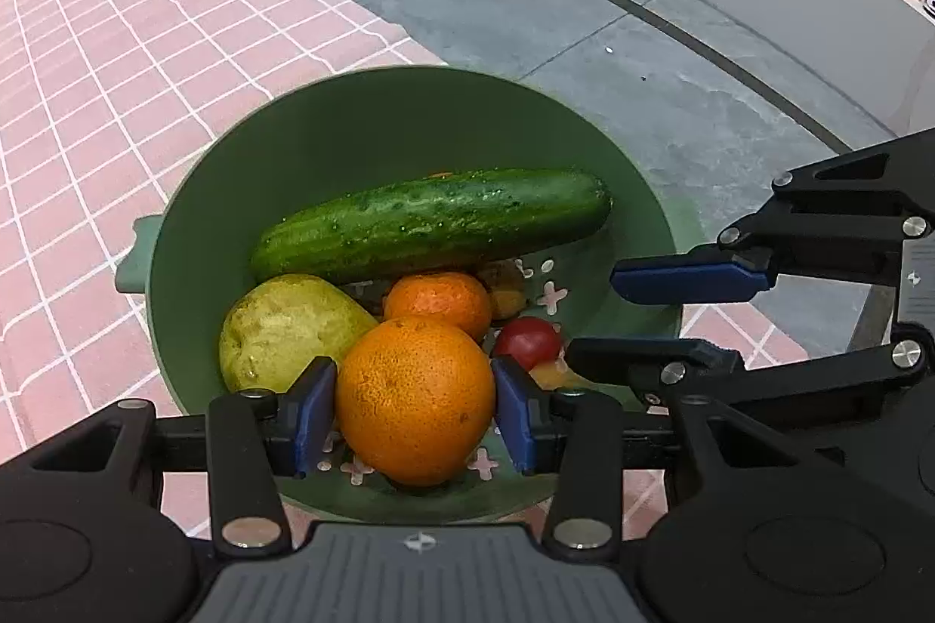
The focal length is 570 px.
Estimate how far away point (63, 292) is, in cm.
27.2
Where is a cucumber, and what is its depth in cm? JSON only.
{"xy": [432, 217], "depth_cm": 22.1}
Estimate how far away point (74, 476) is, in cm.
6.4
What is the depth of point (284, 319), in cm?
19.8
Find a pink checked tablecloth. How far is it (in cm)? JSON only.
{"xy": [1, 183], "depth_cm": 31.8}
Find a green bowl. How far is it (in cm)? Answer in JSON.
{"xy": [340, 93], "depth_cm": 25.3}
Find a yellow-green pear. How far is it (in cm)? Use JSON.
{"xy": [281, 326], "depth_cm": 19.7}
